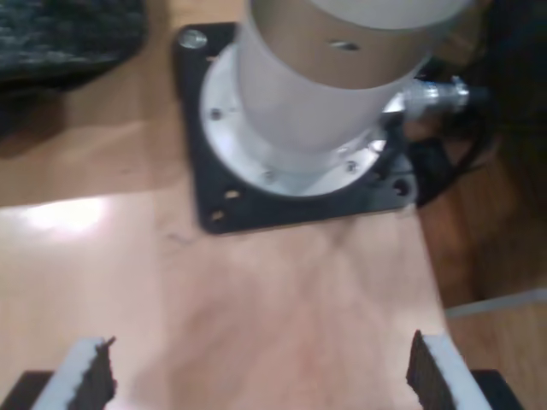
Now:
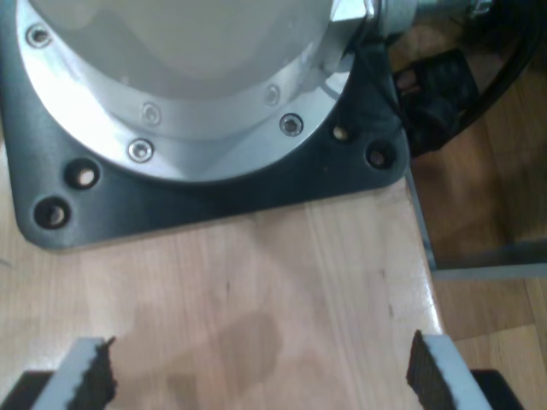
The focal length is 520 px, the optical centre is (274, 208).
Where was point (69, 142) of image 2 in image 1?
[230, 173]
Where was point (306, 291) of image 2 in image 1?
[357, 267]
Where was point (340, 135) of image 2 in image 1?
[376, 175]
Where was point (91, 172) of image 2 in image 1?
[235, 192]
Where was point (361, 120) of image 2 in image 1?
[388, 169]
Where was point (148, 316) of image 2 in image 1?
[265, 276]
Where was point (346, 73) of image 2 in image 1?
[384, 141]
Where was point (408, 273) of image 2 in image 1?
[417, 260]
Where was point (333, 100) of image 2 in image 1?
[375, 154]
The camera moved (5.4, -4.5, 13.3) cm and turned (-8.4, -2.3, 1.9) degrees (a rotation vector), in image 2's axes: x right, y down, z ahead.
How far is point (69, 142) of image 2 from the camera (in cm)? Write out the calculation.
In image 1: (230, 173)
Lens distortion: small
Corrected for the turn = (230, 173) rotated by (8.4, 2.3, -1.9) degrees = (248, 96)
Parallax in x = 248 − 69 = 179 px
Pixels from centre = 248 − 274 = -26 px
Depth = (focal length × move right − pixels from centre × move ahead) / parallax = (520 × 5.4 − (-26) × 13.3) / 179 = (2808 − (-345.8)) / 179 = 3153.8 / 179 = 17.6 cm
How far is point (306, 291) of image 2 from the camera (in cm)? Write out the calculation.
In image 1: (357, 267)
Lens distortion: small
Corrected for the turn = (357, 267) rotated by (8.4, 2.3, -1.9) degrees = (379, 188)
Parallax in y = 188 − 291 = -103 px
Pixels from centre = 188 − 208 = -20 px
Depth = (focal length × move down − pixels from centre × move ahead) / parallax = (520 × (-4.5) − (-20) × 13.3) / (-103) = (-2340 − (-266)) / (-103) = -2074 / (-103) = 20.1 cm
